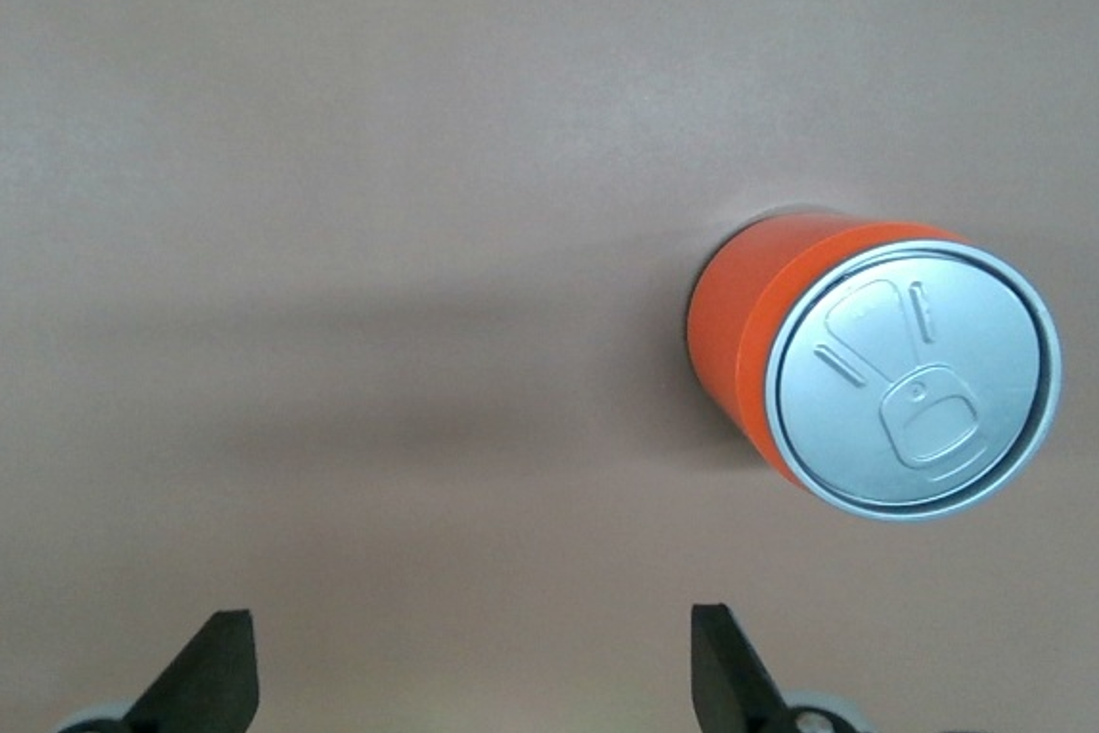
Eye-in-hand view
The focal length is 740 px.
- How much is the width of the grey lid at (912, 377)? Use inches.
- I'd say 6.6 inches.
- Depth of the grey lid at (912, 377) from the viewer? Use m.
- Roughly 0.418 meters from the viewpoint.
